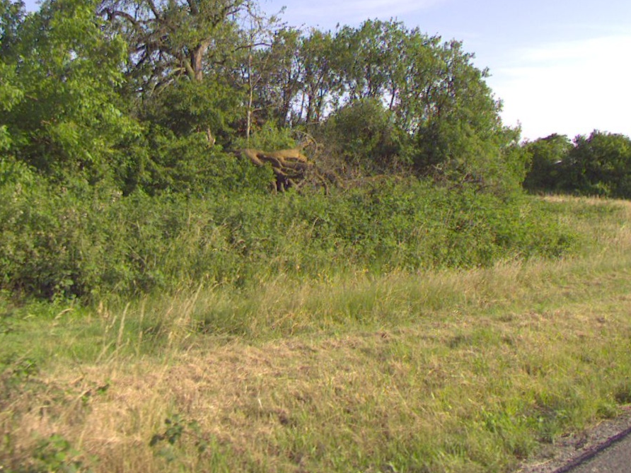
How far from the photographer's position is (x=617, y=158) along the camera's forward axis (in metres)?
80.9

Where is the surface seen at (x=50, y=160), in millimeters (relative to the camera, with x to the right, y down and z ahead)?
(-5765, -1587, 14608)

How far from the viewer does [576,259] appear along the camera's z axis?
619 inches

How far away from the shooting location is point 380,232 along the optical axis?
46.3ft

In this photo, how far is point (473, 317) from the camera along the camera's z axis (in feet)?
33.3

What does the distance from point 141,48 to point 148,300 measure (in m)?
14.5

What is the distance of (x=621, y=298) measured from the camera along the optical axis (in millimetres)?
12339

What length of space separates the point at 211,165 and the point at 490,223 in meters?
6.47

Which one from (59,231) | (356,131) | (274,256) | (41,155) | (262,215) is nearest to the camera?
(59,231)

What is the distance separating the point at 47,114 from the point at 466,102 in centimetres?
2219

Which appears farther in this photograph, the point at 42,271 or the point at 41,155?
the point at 41,155

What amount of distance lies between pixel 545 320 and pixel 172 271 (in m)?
5.10

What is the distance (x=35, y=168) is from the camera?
1405 centimetres

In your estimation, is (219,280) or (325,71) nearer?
(219,280)

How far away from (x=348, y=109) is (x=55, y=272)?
24.7 meters

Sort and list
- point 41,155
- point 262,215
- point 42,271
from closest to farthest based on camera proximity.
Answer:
point 42,271
point 262,215
point 41,155

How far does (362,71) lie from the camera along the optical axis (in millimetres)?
32617

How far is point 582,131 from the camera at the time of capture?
83394 mm

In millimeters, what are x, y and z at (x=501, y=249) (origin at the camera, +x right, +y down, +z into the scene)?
(3974, 240, 16325)

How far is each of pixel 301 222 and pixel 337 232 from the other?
2.99 ft

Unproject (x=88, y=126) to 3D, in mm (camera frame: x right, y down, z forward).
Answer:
(-5058, -2365, 15081)

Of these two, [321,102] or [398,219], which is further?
[321,102]

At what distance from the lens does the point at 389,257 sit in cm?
1383
